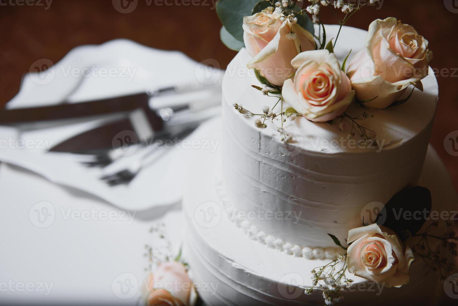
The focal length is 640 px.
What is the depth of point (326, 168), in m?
0.44
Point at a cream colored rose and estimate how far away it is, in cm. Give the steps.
Position in the image: (389, 62)
Opposite edges: (363, 99), (412, 27)
Size in the image = sqrt((412 - 363)^2 + (99 - 27)^2) = 87 px
True size: about 5.8 cm
Depth = focal length * true size / size in the image = 640 * 5.8 / 87 = 42.7 cm
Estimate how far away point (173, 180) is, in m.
0.68
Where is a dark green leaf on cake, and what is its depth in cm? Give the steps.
Position in the image: (406, 211)
Opposite edges: (387, 227), (429, 192)
Size in the image = sqrt((429 - 387)^2 + (227 - 192)^2) = 55 px
True size: about 4.0 cm
Depth = focal length * true size / size in the image = 640 * 4.0 / 55 = 46.5 cm
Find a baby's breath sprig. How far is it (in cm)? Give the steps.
Position in the image: (270, 113)
Opposite edges: (251, 86), (292, 137)
Size in the image = sqrt((292 - 251)^2 + (137 - 86)^2) = 65 px
True size: about 4.6 cm
Depth = focal length * true size / size in the image = 640 * 4.6 / 65 = 45.3 cm
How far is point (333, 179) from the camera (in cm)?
44.1
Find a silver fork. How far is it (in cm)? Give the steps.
Position in the image: (138, 162)
Opposite edges: (107, 184), (193, 128)
Size in the image = sqrt((193 - 107)^2 + (184 - 128)^2) = 103 px
True size: about 10.9 cm
Depth = focal length * true size / size in the image = 640 * 10.9 / 103 = 67.7 cm
